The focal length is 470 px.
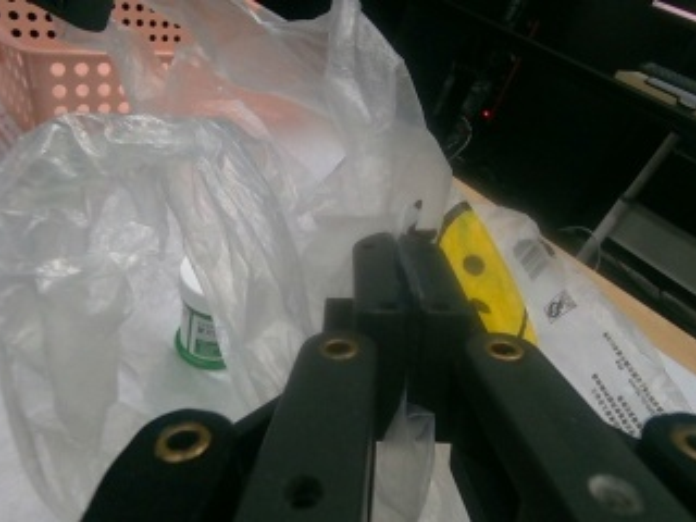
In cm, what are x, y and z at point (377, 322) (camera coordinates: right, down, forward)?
(0.5, 1.1, 8.2)

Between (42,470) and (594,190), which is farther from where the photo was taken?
(594,190)

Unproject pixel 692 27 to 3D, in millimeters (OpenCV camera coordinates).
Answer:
(939, -637, 1260)

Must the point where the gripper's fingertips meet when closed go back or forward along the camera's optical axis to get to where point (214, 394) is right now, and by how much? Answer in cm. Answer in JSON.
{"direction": "forward", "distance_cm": 12.9}

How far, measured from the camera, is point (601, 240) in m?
1.560

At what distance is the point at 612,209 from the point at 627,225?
77 millimetres

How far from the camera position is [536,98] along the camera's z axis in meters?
1.789

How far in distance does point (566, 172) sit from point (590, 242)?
290 mm

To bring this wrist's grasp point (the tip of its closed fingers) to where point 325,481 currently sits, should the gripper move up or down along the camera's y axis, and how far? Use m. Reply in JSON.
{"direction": "down", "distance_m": 0.017}

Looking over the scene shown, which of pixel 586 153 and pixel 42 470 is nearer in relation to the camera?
pixel 42 470

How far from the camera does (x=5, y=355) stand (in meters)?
0.221

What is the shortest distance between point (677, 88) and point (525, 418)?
1376 mm

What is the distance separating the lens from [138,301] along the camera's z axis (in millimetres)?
275

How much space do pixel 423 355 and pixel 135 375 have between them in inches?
7.97

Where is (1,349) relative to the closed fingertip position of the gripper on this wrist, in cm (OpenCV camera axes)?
(-17.4, 3.5, 11.1)

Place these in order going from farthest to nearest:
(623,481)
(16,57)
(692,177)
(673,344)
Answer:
(692,177)
(673,344)
(16,57)
(623,481)

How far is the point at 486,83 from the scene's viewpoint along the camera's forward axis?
1899mm

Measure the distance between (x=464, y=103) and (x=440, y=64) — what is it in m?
0.376

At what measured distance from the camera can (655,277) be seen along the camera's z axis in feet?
5.213

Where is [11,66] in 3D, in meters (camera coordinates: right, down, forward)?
(-0.234, -0.136, 0.330)

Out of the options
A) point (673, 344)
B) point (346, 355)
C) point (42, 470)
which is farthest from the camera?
point (673, 344)

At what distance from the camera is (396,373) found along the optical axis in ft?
0.271

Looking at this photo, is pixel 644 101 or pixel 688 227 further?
pixel 688 227

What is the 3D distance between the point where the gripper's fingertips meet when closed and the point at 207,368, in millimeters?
170

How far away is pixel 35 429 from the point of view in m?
0.204

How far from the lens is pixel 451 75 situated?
166.6 cm

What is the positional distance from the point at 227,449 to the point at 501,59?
207.9 centimetres
